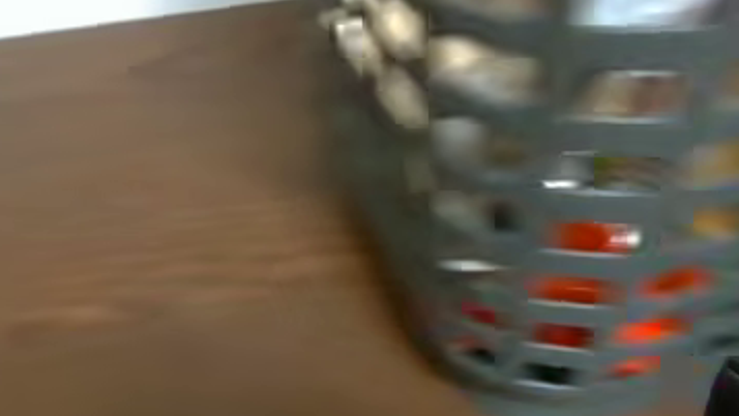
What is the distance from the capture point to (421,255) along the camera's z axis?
0.825 feet

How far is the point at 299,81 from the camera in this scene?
487 millimetres

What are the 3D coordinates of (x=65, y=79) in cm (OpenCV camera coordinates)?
(-23.7, -10.0, 49.8)

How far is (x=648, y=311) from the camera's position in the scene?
0.715 feet

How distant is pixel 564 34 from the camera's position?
0.14 m

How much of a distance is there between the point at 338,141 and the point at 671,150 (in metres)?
0.28

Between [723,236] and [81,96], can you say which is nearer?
[723,236]

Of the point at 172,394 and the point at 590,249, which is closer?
the point at 590,249

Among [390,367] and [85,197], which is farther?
[85,197]

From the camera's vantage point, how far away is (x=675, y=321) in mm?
229

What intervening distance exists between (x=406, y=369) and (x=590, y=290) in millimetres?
107

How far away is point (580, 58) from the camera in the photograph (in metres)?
0.14

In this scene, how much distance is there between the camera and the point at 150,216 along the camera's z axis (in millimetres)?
373

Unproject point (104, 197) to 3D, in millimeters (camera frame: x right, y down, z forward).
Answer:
(-157, -6, 385)

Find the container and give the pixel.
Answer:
[607,104]

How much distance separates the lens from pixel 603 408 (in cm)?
28.0

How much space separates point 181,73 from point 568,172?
15.43 inches

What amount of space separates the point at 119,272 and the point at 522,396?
0.668 ft
